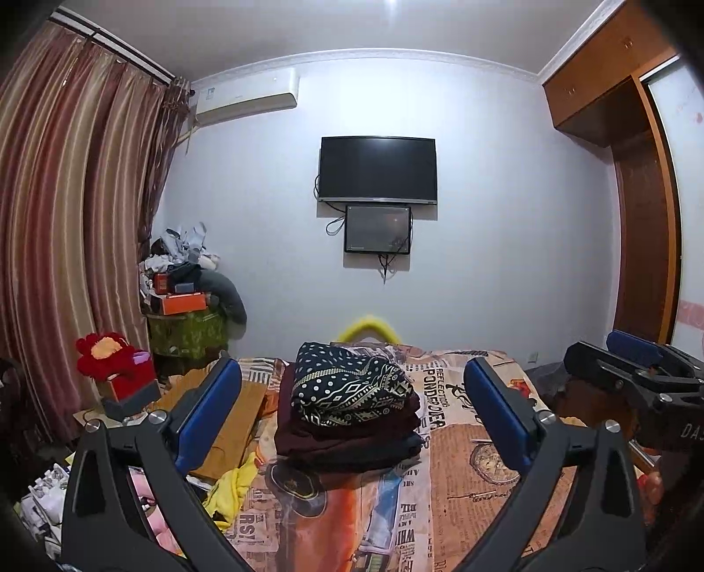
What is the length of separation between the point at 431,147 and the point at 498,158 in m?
0.499

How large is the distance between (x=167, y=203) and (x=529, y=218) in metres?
2.713

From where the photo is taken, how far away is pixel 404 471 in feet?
1.505

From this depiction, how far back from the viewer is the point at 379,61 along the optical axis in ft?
4.788

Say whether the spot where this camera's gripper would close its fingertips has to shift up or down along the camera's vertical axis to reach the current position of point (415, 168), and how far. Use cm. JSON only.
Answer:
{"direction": "up", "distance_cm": 73.6}

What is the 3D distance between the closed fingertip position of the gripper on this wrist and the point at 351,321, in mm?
1601

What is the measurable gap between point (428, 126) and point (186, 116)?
6.304 ft

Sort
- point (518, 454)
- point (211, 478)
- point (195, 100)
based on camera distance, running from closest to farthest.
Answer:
point (518, 454) < point (211, 478) < point (195, 100)

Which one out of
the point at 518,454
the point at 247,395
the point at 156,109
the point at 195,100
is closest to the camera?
the point at 518,454

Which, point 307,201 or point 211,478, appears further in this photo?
point 307,201

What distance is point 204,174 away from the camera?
1.684 meters

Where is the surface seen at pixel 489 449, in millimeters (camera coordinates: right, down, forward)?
(311, 370, 471)

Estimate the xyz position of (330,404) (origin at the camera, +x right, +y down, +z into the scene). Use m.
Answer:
(-0.036, 0.192, 0.406)

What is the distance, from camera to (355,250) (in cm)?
158.6

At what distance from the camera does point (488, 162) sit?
150.3 cm

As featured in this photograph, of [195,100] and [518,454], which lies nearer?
[518,454]

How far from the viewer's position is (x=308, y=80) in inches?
59.98

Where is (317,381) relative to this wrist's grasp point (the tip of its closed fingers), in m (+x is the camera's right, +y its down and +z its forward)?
(-0.058, 0.126, 0.300)

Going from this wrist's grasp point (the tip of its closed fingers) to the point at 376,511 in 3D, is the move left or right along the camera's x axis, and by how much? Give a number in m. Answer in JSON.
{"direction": "right", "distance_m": 0.043}

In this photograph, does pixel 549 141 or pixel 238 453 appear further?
pixel 549 141

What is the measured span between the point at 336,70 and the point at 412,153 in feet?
2.897

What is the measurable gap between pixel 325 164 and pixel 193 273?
1036mm

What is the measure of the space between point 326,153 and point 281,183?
1.164ft

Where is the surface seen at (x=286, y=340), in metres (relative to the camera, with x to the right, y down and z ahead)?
(-0.449, 0.374, 1.772)

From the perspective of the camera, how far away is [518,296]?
1602 millimetres

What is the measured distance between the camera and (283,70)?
4.616 ft

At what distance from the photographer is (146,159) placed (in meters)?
1.368
